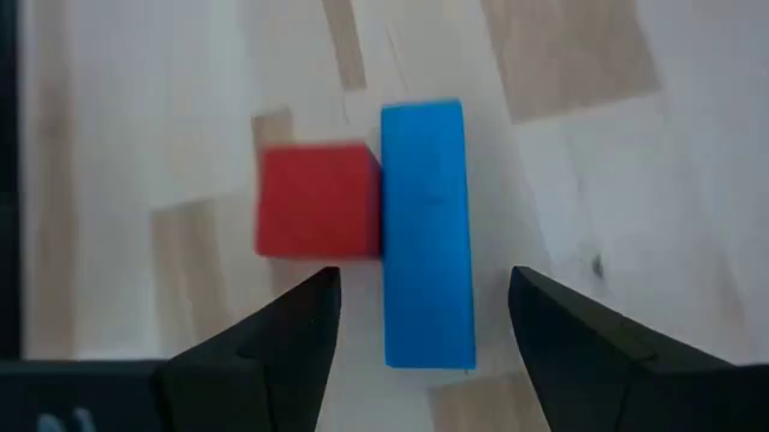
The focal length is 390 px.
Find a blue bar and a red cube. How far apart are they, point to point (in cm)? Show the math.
Blue bar: pixel (423, 235), depth ≈ 10.8 cm
Red cube: pixel (317, 201), depth ≈ 10.0 cm
Gap in the image plane ≈ 2.9 cm
Depth gap = 10.8 − 10.0 = 0.8 cm
Total distance = √(gap in the image plane² + depth gap²) = √(2.9² + 0.8²) = 3.0 cm
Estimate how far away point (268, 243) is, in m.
0.101
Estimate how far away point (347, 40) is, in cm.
13.9
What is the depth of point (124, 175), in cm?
14.8
